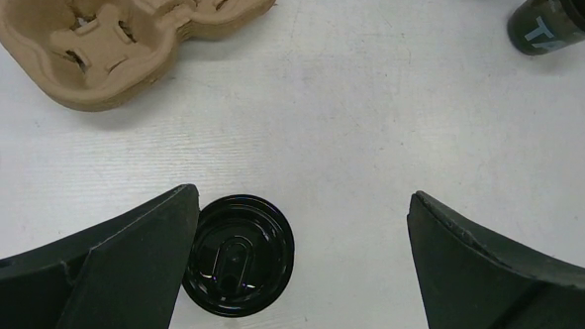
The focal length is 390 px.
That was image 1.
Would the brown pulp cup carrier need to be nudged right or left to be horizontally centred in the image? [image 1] right
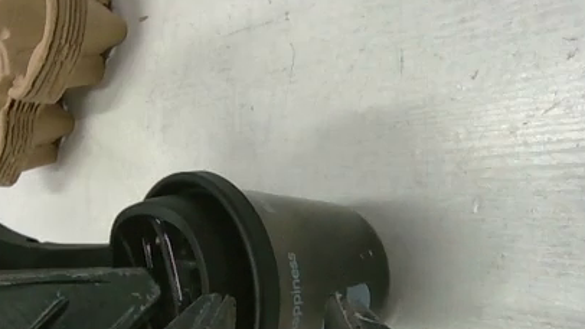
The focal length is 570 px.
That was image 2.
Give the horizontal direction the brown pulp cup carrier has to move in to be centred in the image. right
